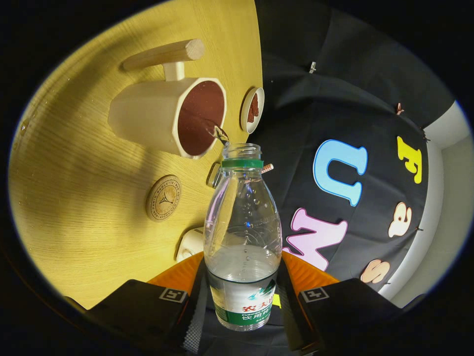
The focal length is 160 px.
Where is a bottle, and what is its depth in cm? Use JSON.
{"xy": [242, 237], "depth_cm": 9.8}
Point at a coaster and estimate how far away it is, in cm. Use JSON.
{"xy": [163, 198], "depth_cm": 24.8}
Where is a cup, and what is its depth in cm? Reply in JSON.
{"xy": [166, 116], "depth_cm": 9.3}
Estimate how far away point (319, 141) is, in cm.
69.8
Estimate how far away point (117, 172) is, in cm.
15.0
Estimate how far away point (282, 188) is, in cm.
68.2
